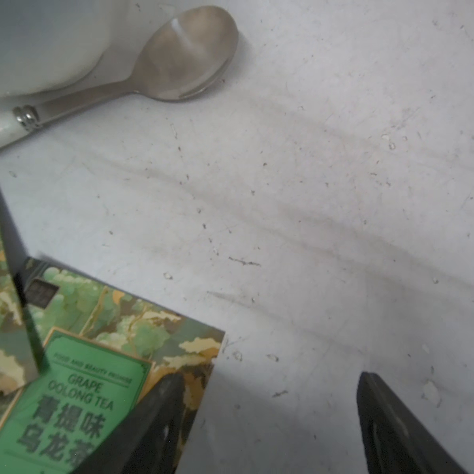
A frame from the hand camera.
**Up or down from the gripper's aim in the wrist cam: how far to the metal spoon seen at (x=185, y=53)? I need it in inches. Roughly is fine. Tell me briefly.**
About 4 inches up.

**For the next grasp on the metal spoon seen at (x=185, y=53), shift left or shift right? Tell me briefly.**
left

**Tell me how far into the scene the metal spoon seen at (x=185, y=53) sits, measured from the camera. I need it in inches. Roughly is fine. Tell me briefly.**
Somewhere near 5 inches.

